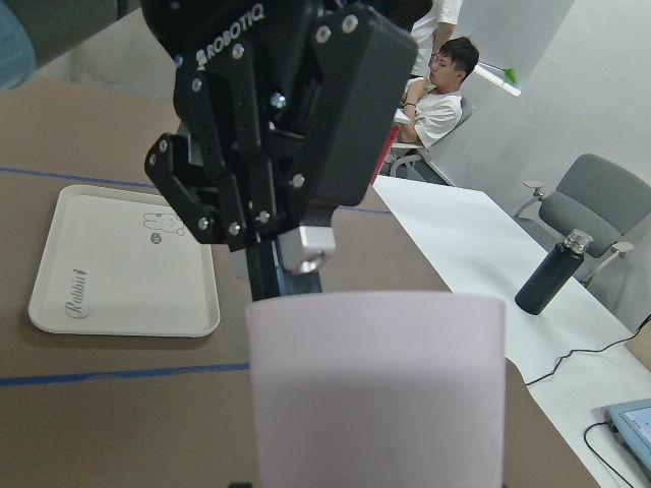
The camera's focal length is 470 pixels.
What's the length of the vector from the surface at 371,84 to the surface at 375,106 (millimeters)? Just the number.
8
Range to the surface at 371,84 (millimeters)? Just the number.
167
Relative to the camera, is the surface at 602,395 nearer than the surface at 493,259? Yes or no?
Yes.
